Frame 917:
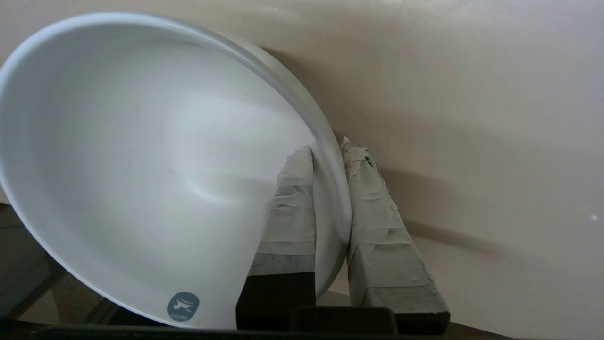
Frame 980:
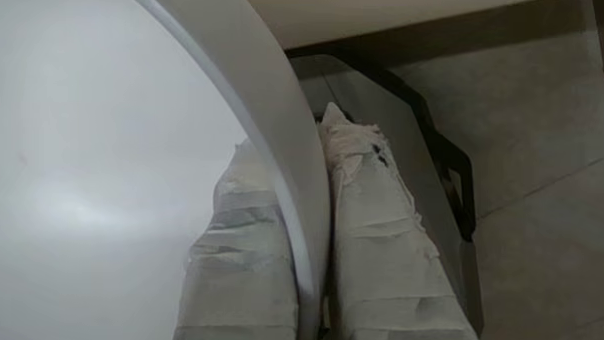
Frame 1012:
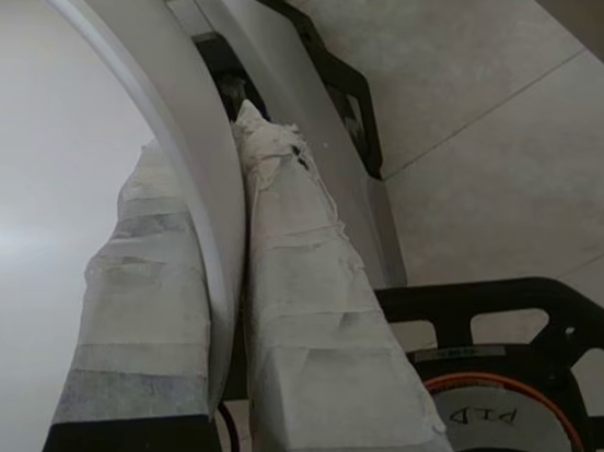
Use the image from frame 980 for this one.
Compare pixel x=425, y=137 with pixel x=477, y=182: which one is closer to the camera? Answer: pixel x=425, y=137
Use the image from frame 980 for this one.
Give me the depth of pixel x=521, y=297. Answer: approximately 1370 mm
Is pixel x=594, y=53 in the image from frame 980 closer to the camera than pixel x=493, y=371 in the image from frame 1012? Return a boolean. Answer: false
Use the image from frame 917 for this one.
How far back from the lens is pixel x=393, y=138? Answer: approximately 160 mm
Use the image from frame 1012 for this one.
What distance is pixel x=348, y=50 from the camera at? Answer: approximately 1158 mm
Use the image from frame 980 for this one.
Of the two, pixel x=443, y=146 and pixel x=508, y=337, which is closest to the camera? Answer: pixel x=443, y=146
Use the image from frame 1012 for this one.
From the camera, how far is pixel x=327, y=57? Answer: approximately 959 mm
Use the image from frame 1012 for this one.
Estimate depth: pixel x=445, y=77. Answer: approximately 1182 mm
